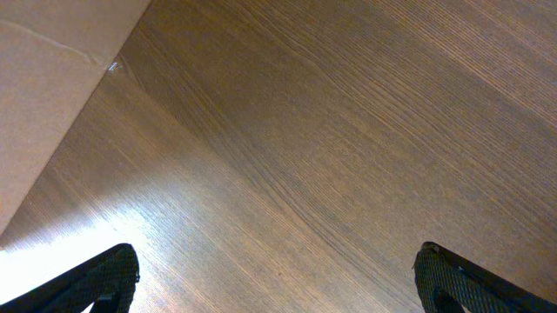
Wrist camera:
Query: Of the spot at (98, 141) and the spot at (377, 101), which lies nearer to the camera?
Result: spot at (377, 101)
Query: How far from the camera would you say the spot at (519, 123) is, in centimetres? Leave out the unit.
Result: 31.6
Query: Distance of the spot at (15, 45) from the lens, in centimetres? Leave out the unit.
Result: 32.7
